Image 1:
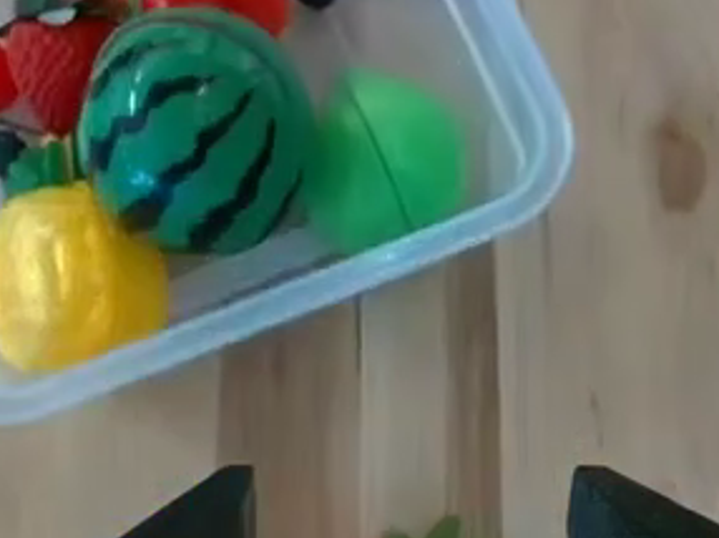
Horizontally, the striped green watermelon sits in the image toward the left.
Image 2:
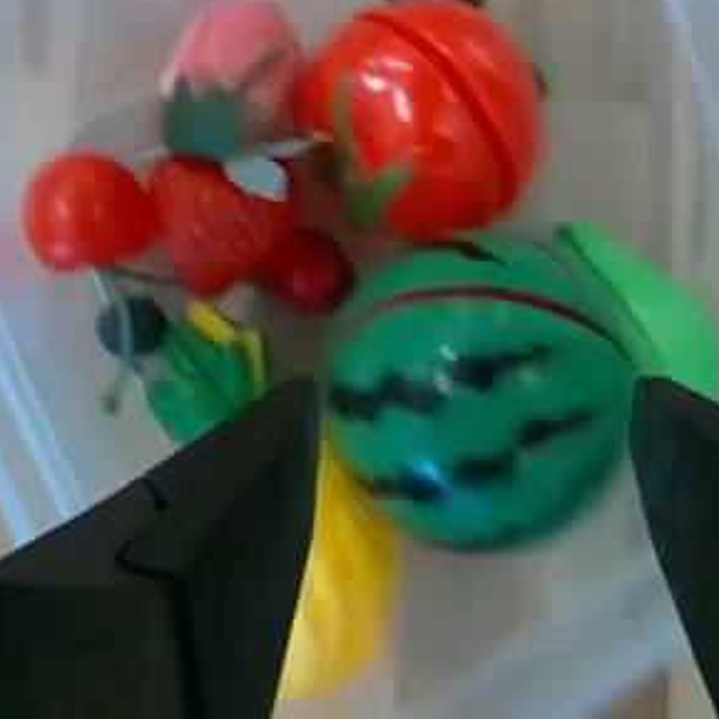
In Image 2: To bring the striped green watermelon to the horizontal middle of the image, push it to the left.
